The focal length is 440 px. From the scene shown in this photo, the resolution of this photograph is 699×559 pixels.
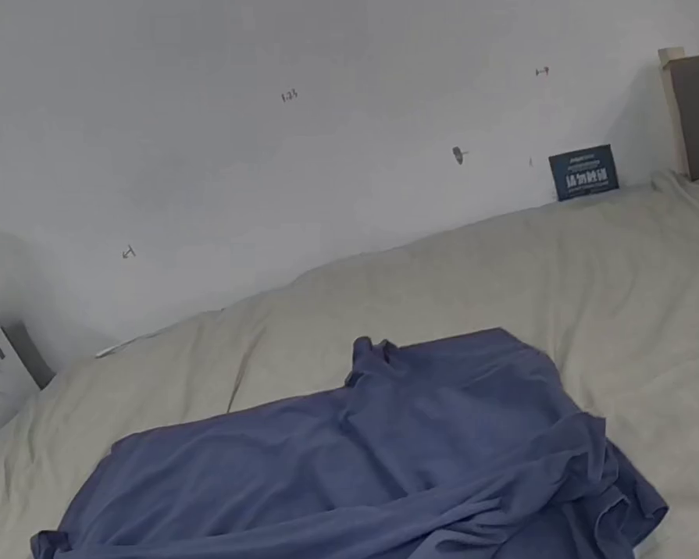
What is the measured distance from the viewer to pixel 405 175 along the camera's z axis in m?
1.12

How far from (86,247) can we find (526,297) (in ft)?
4.28

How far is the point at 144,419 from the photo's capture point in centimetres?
65.3

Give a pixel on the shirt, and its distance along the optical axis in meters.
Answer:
(352, 489), 0.343 meters

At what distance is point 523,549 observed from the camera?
0.752 feet

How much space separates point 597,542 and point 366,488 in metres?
0.19

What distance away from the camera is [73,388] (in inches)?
40.76

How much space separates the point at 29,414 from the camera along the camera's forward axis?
1.00m

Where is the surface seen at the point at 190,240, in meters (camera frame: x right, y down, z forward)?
(-0.456, -0.126, 1.246)

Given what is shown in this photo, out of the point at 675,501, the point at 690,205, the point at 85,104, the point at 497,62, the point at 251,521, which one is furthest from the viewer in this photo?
the point at 85,104

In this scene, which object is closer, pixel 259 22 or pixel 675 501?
pixel 675 501

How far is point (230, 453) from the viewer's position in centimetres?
45.6

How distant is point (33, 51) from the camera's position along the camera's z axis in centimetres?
108.4

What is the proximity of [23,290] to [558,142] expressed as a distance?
1.79 metres

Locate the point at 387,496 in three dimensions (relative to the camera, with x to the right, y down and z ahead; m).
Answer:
(0.032, 0.171, 0.322)

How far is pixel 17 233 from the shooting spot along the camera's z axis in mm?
1300

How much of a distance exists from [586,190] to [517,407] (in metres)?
0.91

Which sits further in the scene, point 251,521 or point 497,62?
point 497,62
